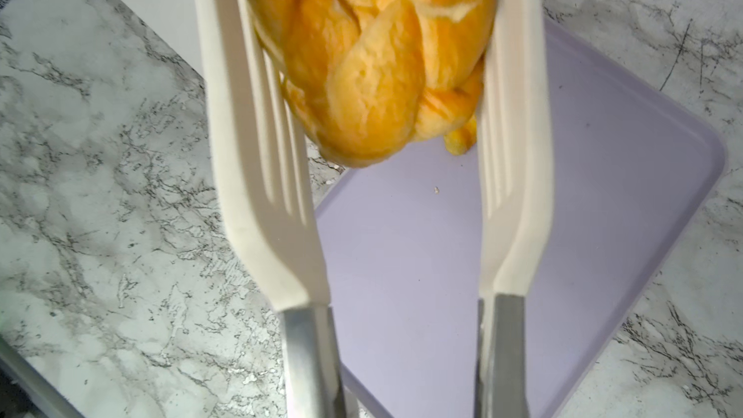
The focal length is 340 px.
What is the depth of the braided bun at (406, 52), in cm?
8.4
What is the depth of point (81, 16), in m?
0.406
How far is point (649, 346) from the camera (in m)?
0.285
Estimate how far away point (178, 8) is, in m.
0.196
